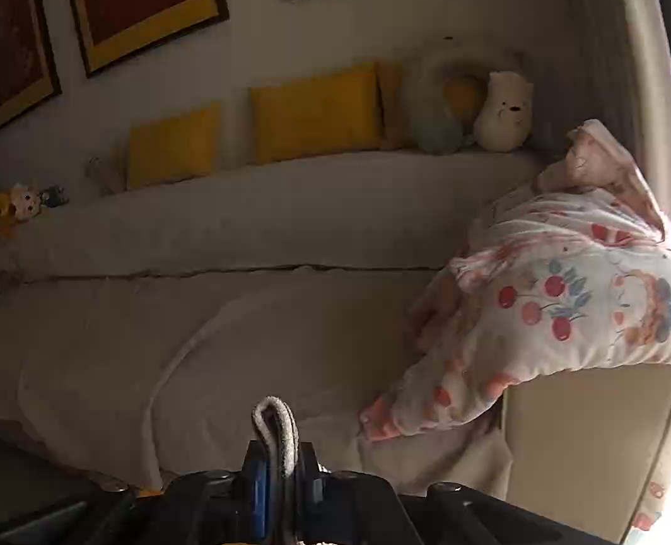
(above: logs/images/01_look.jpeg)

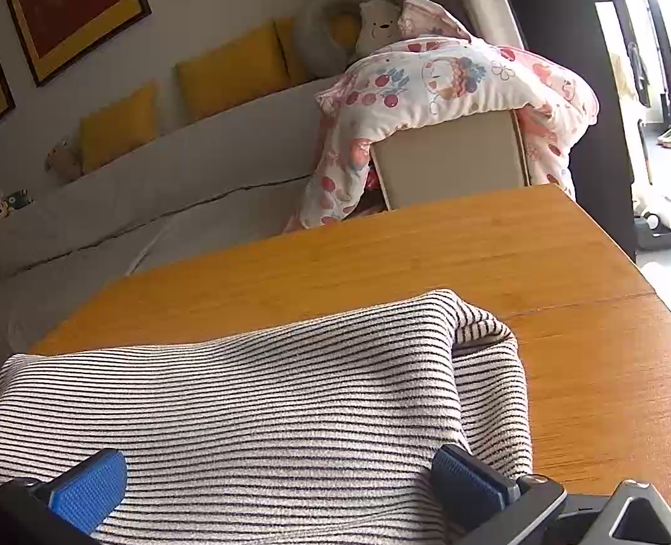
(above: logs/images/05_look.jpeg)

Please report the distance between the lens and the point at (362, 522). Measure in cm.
Approx. 13 cm.
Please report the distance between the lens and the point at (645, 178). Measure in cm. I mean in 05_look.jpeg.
Approx. 139 cm.
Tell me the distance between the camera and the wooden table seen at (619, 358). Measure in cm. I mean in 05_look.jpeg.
Approx. 20 cm.
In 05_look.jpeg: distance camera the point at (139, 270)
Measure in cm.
Approx. 98 cm.
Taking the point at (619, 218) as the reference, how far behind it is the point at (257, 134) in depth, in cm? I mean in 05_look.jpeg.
Approx. 23 cm.
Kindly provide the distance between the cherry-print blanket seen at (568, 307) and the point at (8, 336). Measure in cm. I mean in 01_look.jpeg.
Approx. 149 cm.
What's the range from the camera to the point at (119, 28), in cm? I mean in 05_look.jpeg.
Approx. 157 cm.
